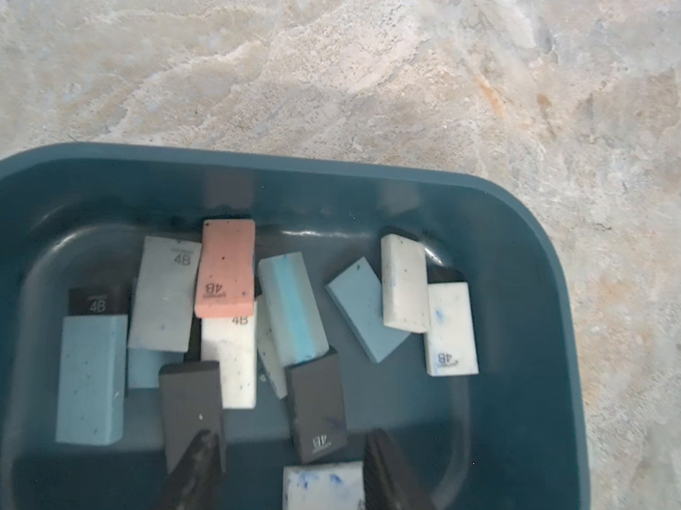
[request] Is the white eraser less than 6 centimeters from the gripper's fingertips? Answer yes or no.
[reply] no
